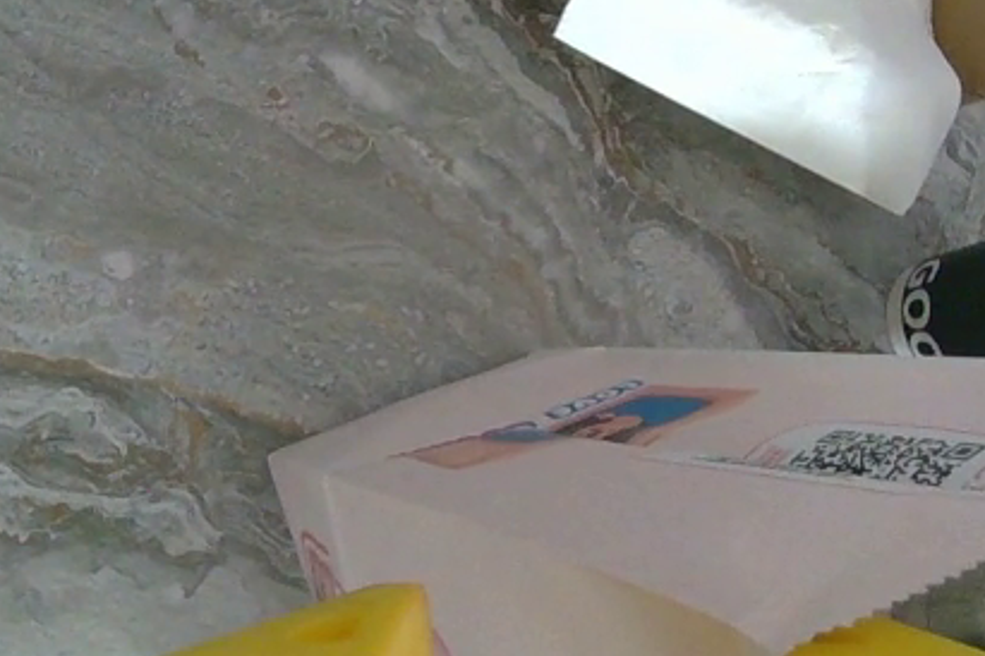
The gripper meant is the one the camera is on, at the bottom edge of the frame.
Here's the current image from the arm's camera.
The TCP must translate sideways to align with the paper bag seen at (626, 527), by 0.7 cm right.
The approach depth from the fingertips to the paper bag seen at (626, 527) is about 2.3 cm.
